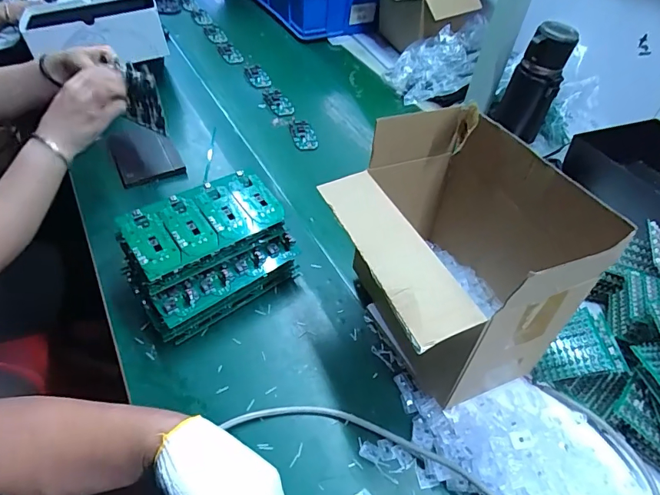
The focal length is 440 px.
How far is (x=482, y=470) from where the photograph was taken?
42.7 centimetres

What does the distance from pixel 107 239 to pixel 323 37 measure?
830 mm

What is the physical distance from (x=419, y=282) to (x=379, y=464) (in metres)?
0.205

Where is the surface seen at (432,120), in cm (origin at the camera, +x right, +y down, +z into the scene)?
(11.4, -14.2, 48.8)

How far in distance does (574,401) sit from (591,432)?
3.4 centimetres

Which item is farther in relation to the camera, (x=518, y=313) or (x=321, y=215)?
(x=321, y=215)

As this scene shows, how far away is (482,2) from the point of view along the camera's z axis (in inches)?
40.70

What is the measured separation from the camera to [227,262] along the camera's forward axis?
1.754 feet

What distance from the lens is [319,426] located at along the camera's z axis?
473 mm

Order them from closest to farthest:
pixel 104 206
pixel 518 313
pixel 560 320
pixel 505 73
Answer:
pixel 518 313 → pixel 560 320 → pixel 104 206 → pixel 505 73

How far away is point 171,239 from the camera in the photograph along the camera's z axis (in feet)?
1.679

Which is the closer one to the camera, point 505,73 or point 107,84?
point 107,84

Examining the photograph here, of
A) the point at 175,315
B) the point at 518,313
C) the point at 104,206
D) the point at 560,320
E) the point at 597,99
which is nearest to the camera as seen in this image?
the point at 518,313

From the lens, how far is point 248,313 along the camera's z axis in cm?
56.4

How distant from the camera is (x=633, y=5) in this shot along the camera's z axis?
30.68 inches

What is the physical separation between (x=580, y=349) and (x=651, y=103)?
63.8 cm

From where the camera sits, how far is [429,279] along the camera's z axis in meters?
0.383

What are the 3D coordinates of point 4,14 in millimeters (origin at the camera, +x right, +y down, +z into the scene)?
(-682, -488, 917)

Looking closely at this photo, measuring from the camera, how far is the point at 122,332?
537mm

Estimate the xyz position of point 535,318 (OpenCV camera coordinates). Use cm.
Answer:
(18.8, 6.5, 40.0)

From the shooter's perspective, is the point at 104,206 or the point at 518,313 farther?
the point at 104,206

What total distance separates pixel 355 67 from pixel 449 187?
63.8 centimetres

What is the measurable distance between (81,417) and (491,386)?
1.355 feet
